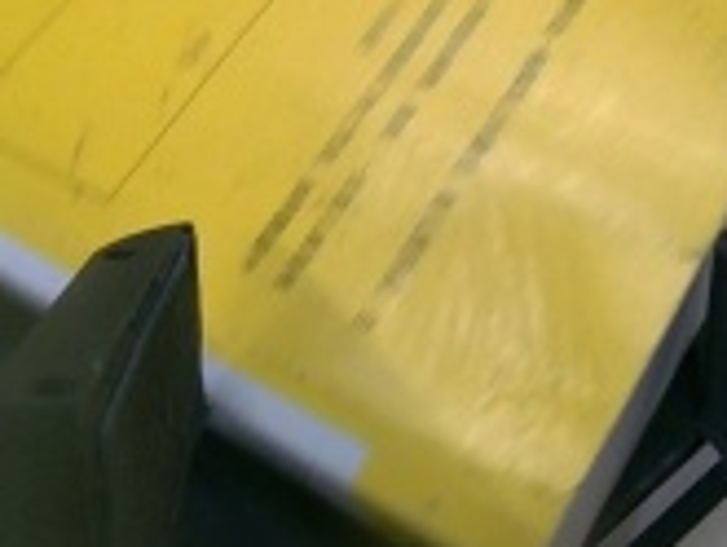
Which one is closer to the lens, the spot at (68, 425) or the book seen at (363, 41), in this image?
1. the book seen at (363, 41) 2. the spot at (68, 425)
2.

farther from camera: the spot at (262, 293) or the spot at (350, 46)?
1. the spot at (350, 46) 2. the spot at (262, 293)
1.

The spot at (473, 505) — depth? A rough figure will do.
4 inches.

how far between the spot at (491, 161) and the spot at (68, 425)
1. 2 inches 2. 5 inches
1.

What distance is there between the book seen at (363, 41) and the spot at (464, 540)?
1. 3 inches 2. 13 inches 3. 6 inches
1.

